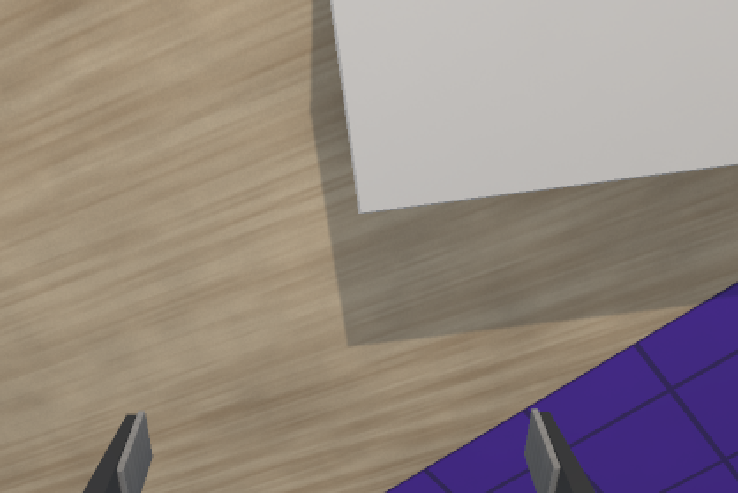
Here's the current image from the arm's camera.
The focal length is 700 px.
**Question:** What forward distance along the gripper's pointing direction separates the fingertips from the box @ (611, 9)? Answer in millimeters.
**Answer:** 74 mm.

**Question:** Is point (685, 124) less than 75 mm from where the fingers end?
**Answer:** No.

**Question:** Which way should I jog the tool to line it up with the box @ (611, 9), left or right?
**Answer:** Right.

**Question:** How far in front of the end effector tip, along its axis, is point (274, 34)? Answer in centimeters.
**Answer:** 11.9 cm.

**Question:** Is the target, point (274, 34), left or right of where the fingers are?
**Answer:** Left.

